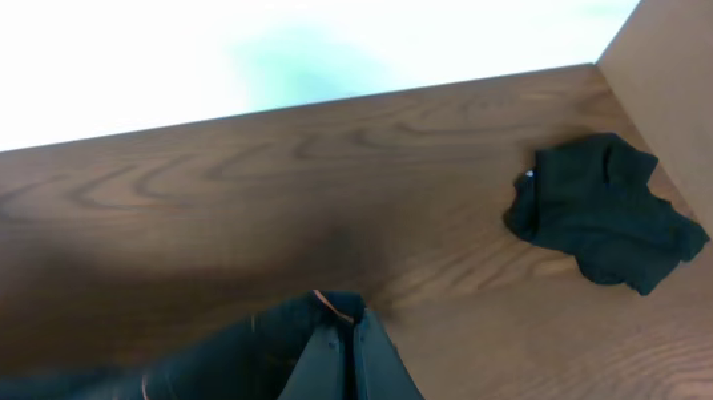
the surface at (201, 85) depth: 618 millimetres.
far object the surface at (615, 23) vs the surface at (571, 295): The surface at (615, 23).
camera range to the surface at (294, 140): 671 millimetres.
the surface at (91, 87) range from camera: 574 millimetres.
